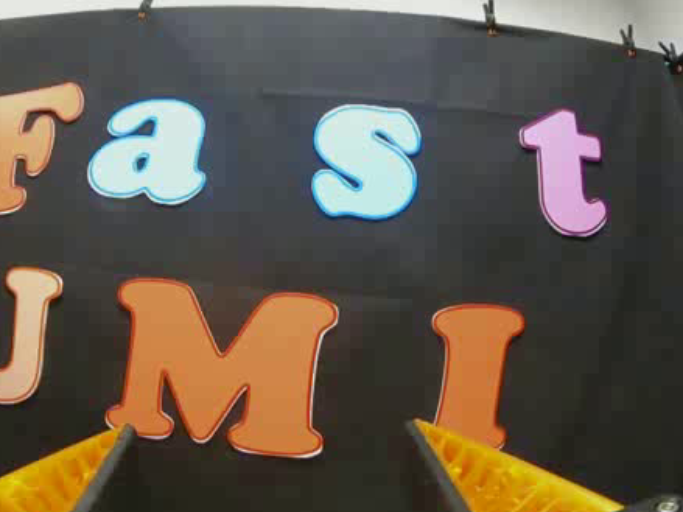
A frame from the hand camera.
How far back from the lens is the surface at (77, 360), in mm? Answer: about 760 millimetres
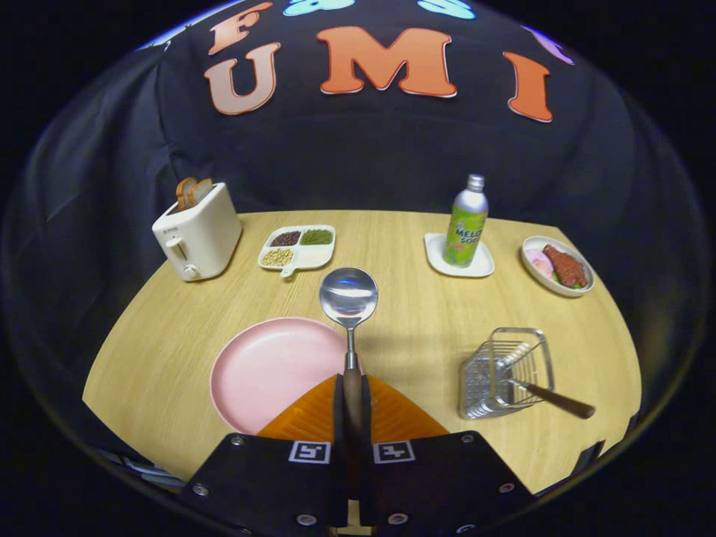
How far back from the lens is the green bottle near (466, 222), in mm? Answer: about 372 millimetres
